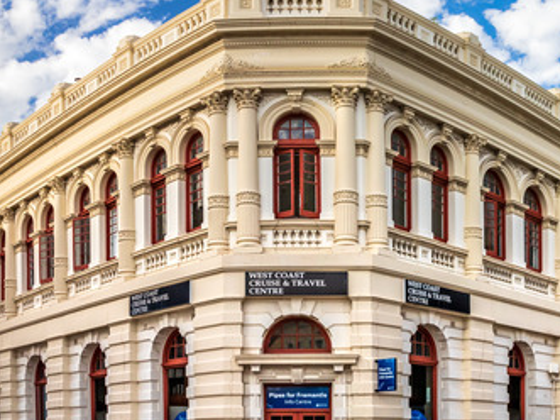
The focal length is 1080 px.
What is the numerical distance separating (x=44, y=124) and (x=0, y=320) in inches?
286

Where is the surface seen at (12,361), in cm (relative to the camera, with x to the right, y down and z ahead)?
(-859, 487, 3473)

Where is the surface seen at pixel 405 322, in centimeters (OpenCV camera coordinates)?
(290, 261, 2499)

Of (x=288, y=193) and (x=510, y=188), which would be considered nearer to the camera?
(x=288, y=193)

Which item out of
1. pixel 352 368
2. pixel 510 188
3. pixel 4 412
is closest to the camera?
pixel 352 368

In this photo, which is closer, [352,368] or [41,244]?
[352,368]

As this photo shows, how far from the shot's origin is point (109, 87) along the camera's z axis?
28.9m

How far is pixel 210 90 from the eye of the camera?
81.6 feet

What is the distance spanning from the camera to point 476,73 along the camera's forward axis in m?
27.7

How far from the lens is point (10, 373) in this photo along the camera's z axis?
3474cm

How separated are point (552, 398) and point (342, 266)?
11.0 meters

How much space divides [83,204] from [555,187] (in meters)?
13.9

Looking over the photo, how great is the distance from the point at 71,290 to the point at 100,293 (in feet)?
9.51

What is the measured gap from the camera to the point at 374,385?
23446 mm

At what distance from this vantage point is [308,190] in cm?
2464

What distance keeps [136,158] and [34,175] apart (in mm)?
7503

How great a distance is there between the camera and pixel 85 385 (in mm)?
29979

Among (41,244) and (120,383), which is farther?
(41,244)

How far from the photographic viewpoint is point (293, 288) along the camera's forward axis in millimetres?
23547

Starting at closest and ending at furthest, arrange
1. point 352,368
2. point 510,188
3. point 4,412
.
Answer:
1. point 352,368
2. point 510,188
3. point 4,412

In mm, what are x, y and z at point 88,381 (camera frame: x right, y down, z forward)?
(-5312, 4769, 29952)

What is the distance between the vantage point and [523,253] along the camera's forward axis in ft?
99.6

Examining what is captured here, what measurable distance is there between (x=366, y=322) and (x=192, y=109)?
6644 millimetres
